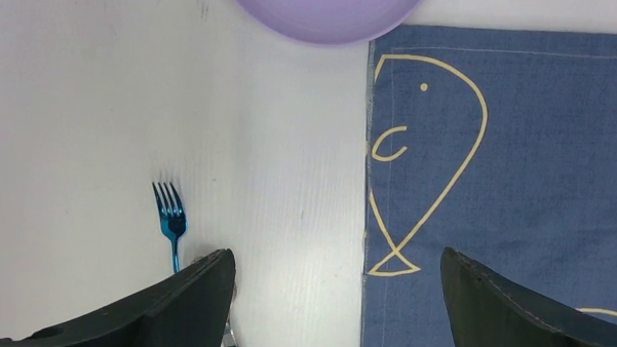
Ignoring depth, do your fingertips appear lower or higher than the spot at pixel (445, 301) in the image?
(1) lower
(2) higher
2
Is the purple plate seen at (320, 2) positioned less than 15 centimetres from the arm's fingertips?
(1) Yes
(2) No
2
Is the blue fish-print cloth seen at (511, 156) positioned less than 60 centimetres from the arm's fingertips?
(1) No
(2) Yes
2
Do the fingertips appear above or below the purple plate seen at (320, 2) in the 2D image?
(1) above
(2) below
2
